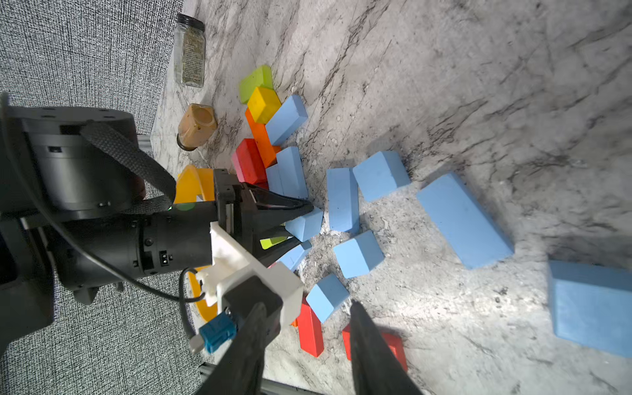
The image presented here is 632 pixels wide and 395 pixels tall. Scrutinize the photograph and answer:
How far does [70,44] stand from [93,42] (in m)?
0.047

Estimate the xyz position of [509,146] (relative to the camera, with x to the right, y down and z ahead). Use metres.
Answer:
(0.131, -0.027, 0.142)

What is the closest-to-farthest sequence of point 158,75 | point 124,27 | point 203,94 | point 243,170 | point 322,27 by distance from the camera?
point 322,27, point 243,170, point 203,94, point 124,27, point 158,75

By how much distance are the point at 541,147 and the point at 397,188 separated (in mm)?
84

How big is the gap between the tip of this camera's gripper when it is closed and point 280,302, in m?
0.042

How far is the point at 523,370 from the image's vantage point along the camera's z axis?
14.8 centimetres

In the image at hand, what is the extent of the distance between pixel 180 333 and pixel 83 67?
748mm

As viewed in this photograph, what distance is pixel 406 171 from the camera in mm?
188

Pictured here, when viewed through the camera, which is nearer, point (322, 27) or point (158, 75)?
point (322, 27)

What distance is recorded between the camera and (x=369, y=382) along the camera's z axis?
0.067m

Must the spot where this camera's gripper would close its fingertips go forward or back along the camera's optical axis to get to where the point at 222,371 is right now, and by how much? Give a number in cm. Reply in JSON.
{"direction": "back", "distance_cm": 3.3}

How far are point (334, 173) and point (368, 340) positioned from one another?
16.6 centimetres

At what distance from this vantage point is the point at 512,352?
0.151 meters

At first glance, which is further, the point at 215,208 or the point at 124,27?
the point at 124,27

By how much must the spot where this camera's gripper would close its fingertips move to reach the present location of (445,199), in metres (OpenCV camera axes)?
(0.099, -0.045, 0.063)

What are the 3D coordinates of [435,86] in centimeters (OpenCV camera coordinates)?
(9.7, -7.4, 16.8)

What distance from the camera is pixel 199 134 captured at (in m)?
0.421

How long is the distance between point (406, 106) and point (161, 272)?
23.4cm

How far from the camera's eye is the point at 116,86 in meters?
0.626

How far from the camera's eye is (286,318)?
13.6 centimetres

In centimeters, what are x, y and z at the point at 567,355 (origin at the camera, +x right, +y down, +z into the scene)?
(15.7, 9.2, 13.3)

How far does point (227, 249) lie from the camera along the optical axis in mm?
164

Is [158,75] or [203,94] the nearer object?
[203,94]

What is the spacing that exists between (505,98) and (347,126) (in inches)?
4.75

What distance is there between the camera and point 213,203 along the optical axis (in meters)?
0.200

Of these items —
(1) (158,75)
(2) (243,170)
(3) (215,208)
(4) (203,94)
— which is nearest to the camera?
(3) (215,208)

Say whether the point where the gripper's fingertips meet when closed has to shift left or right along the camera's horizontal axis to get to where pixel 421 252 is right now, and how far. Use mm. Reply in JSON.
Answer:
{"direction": "right", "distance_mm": 96}
